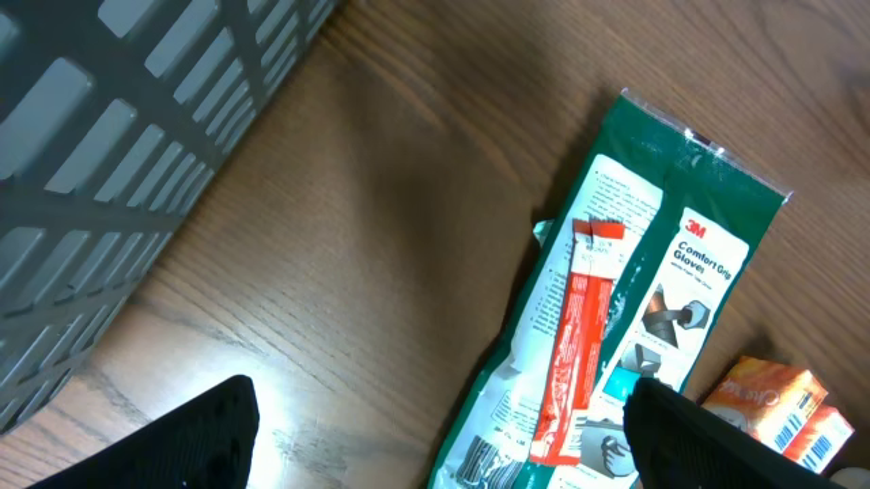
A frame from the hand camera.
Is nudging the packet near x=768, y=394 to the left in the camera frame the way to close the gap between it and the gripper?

yes

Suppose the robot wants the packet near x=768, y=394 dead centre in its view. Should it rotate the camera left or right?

right

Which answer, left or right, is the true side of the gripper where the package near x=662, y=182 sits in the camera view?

right

